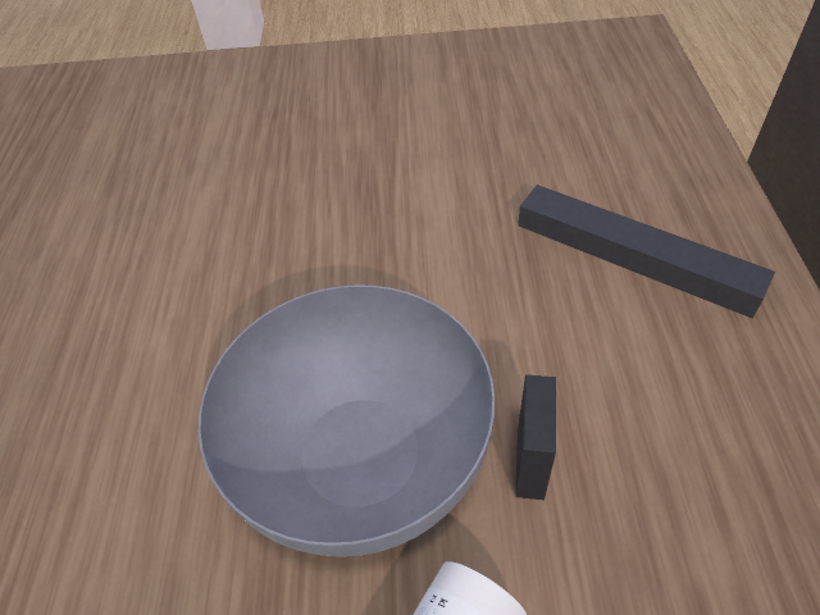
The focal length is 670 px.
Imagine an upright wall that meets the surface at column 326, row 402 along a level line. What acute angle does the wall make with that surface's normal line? 30 degrees
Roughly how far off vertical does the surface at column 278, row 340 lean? 17 degrees
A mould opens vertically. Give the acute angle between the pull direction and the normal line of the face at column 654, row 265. 89 degrees
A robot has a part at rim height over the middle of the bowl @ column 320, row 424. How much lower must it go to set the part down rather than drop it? 65 mm
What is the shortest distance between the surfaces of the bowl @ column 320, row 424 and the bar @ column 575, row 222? 153 mm
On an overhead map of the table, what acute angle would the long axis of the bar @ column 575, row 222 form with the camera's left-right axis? 34 degrees
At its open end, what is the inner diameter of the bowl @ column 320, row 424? 163 mm
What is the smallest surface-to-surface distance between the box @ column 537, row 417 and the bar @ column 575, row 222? 156 mm
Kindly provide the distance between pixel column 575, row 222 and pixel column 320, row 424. 246 mm
